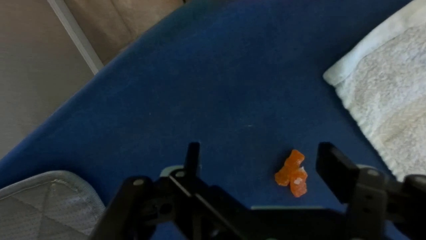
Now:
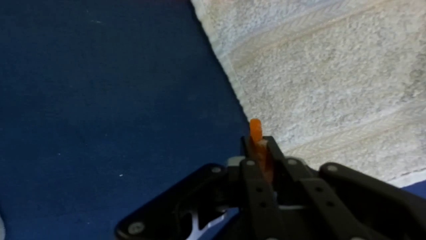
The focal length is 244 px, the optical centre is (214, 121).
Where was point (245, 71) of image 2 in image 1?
[394, 144]
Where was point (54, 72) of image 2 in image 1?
[211, 174]
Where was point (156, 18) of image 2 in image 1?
[303, 113]
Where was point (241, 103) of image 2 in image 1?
[393, 173]
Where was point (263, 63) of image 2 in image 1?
[414, 134]
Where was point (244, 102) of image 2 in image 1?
[396, 172]
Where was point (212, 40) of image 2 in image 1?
[361, 123]
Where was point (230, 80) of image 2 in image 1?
[380, 153]
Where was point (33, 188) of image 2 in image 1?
out of view
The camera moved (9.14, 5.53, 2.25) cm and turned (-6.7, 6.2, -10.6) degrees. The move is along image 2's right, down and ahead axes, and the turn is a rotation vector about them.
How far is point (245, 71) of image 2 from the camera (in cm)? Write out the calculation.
Match in image 1: (394, 144)
Lens distortion: small
Without the rotation = (394, 144) rotated by (6.7, -6.2, 10.6) degrees = (351, 143)
Shift in x = 351 - 245 = 106 px
Pixels from centre = 351 - 214 = 137 px
Depth = (focal length * move right - pixels from centre * move ahead) / shift = (244 * 9.14 - 137 * 2.25) / 106 = (2230.16 - 308.25) / 106 = 1921.91 / 106 = 18.1 cm
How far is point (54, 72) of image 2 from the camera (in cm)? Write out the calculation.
Match in image 1: (211, 174)
Lens distortion: small
Without the rotation = (211, 174) rotated by (6.7, -6.2, 10.6) degrees = (178, 141)
Shift in x = 178 - 54 = 124 px
Pixels from centre = 178 - 214 = -36 px
Depth = (focal length * move right - pixels from centre * move ahead) / shift = (244 * 9.14 - (-36) * 2.25) / 124 = (2230.16 - (-81)) / 124 = 2311.16 / 124 = 18.6 cm
